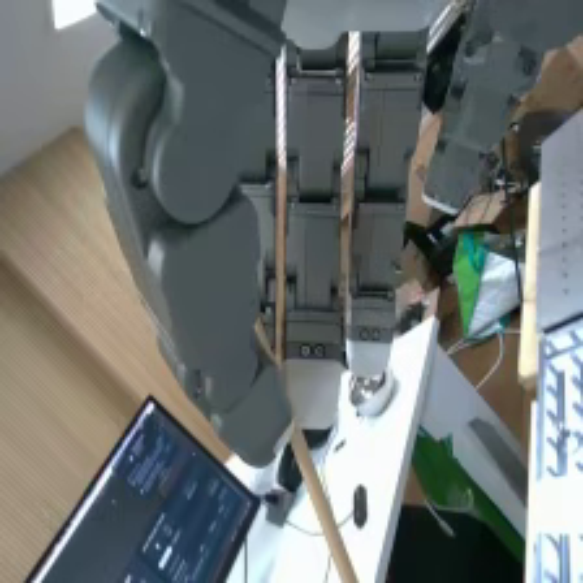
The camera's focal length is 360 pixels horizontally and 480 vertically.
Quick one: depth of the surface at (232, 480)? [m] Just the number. 0.84
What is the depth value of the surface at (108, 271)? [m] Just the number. 2.46
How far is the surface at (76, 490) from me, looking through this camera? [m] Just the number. 2.22
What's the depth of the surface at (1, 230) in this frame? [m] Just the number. 2.28
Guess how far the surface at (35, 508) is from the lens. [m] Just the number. 2.09
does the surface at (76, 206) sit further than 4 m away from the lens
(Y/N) N.
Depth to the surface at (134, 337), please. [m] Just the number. 2.43
